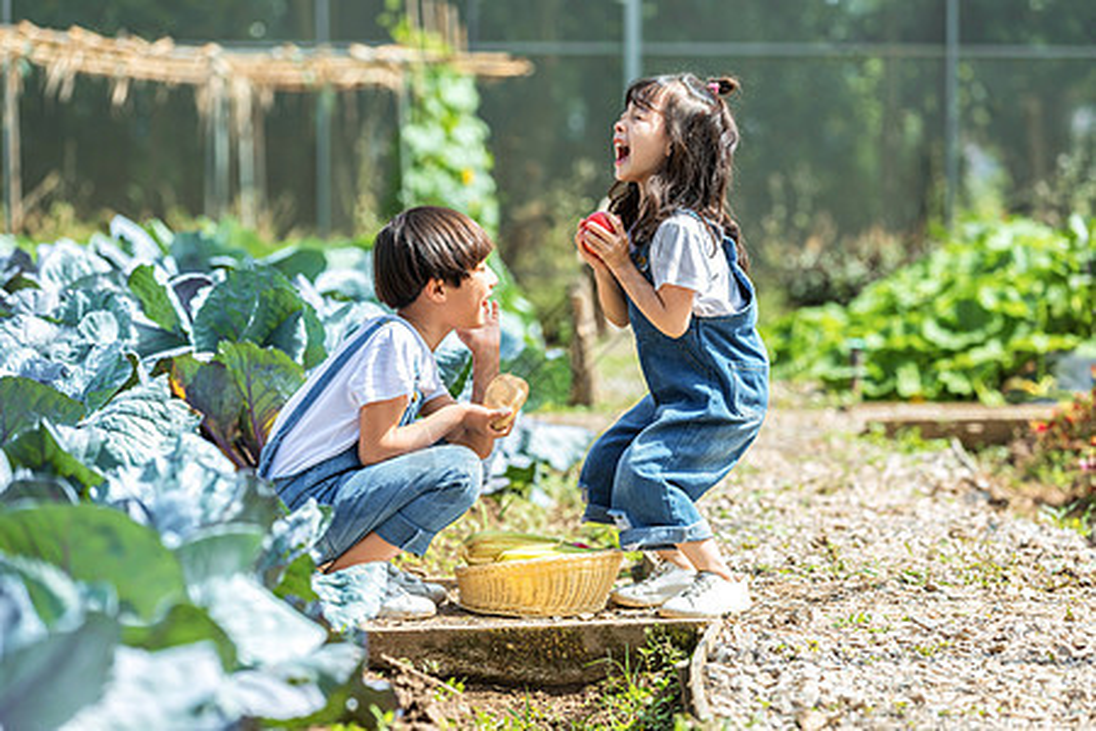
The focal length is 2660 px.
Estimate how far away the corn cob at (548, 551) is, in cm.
537.5
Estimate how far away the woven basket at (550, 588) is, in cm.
511.3
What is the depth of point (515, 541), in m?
5.531
